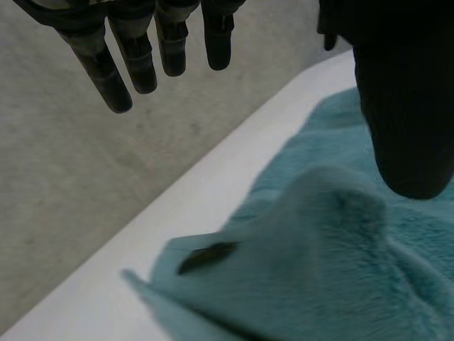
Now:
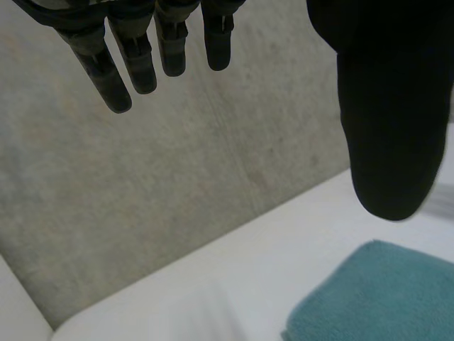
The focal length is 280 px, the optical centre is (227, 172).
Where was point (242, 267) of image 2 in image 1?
[126, 268]
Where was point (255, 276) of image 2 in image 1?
[140, 273]
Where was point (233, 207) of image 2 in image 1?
[111, 204]
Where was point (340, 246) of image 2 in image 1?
[231, 202]
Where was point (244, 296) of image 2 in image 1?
[125, 303]
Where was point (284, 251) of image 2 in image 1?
[172, 231]
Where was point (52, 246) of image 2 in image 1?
out of view
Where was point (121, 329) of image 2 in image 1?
out of view
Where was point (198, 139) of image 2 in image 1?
[33, 130]
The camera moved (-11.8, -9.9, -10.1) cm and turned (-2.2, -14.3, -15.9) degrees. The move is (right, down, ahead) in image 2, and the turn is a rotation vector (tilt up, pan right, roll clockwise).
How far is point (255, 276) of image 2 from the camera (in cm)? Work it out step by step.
Match in image 1: (140, 273)
Lens distortion: small
Corrected for the turn = (140, 273) rotated by (2.2, 14.3, 15.9) degrees = (191, 240)
Parallax in x = 191 - 255 = -64 px
Pixels from centre = 191 - 227 = -36 px
Depth = (focal length * move right - pixels from centre * move ahead) / parallax = (280 * (-11.8) - (-36) * (-10.1)) / (-64) = (-3304 - 363.6) / (-64) = -3667.6 / (-64) = 57.3 cm
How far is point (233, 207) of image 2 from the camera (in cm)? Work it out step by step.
Match in image 1: (111, 204)
Lens distortion: small
Corrected for the turn = (111, 204) rotated by (2.2, 14.3, 15.9) degrees = (183, 170)
Parallax in x = 183 - 233 = -50 px
Pixels from centre = 183 - 227 = -44 px
Depth = (focal length * move right - pixels from centre * move ahead) / parallax = (280 * (-11.8) - (-44) * (-10.1)) / (-50) = (-3304 - 444.4) / (-50) = -3748.4 / (-50) = 75.0 cm
